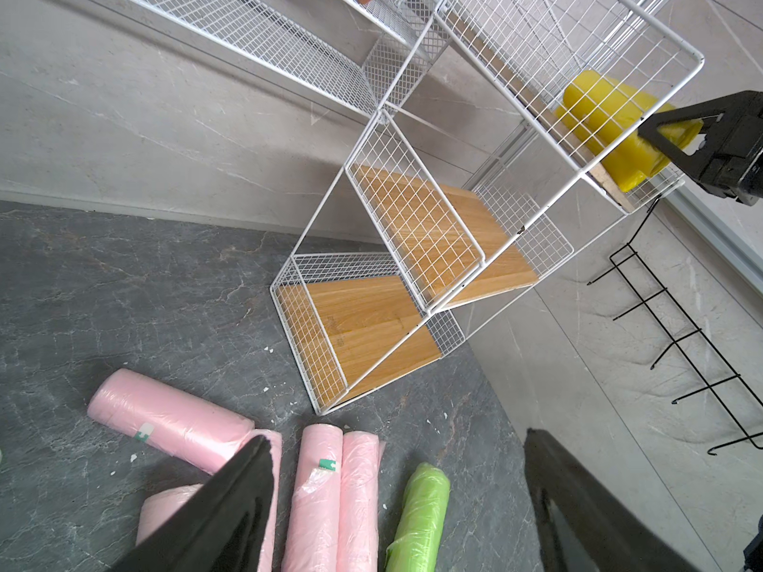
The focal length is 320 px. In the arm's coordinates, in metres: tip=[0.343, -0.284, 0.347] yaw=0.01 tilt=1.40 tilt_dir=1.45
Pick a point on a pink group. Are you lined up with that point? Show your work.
Pink group: pixel (320, 495)
Going straight down, the gripper lands: below the picture
Error right in the picture ≈ 0.096 m
Error up in the picture ≈ 0.080 m
Picture right, in the arm's axes = (cos(yaw), sin(yaw)) = (cos(0.01), sin(0.01)) = (1.000, 0.010)
Picture up, in the arm's axes = (-sin(yaw), cos(yaw)) = (-0.010, 1.000)
Move = error right × picture right + error up × picture up = 0.096 × (1.000, 0.010) + 0.080 × (-0.010, 1.000) = (0.095, 0.081) m
Target = tip + move = (0.343, -0.284) + (0.095, 0.081) = (0.438, -0.203) m
Distance to move = √(0.095² + 0.081²) = 0.125 m
Lined up (within 0.02 m)? 0.125 ≥ 0.02, so no
